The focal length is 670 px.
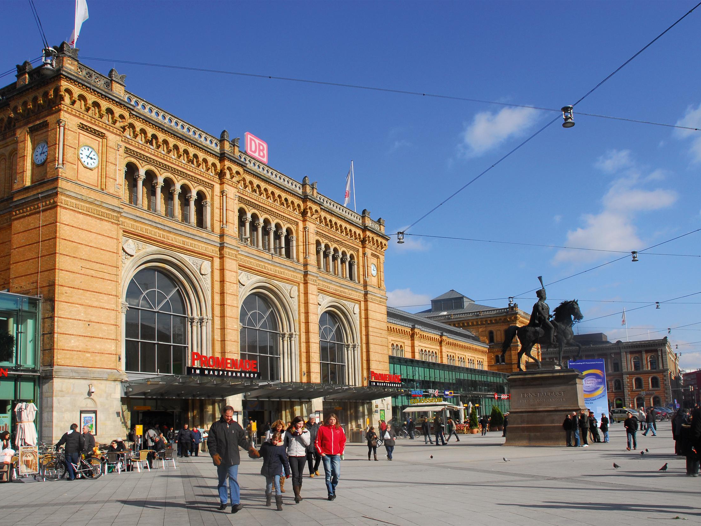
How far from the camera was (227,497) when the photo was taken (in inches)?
491

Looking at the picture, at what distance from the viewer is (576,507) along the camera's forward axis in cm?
1147

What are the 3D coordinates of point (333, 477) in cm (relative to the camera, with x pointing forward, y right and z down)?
(1384, -36, 442)

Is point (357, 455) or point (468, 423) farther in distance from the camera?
point (468, 423)

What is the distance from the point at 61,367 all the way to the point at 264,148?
2064cm

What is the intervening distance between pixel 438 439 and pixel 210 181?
21.1 metres

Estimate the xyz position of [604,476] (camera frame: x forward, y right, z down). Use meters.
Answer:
(17.29, 6.54, 5.47)

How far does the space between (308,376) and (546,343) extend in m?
15.8

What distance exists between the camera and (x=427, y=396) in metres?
66.3

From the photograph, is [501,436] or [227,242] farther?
[501,436]

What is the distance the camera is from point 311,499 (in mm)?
13908

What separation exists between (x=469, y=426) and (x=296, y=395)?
22.5 meters

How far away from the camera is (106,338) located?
2866cm

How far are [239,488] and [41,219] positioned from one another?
17.9 meters

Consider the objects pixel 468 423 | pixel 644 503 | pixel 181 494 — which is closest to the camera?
pixel 644 503

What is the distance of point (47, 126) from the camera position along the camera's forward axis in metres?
28.8

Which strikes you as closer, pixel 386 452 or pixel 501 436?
pixel 386 452

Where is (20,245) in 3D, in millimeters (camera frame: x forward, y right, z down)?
(28478, -14084, -749)

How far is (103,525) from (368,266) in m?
42.0

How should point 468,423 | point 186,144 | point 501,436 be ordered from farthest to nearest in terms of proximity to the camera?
point 468,423
point 501,436
point 186,144

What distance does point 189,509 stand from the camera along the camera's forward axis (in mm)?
12530

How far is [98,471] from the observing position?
19970 mm

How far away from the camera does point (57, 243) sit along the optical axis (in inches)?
1071
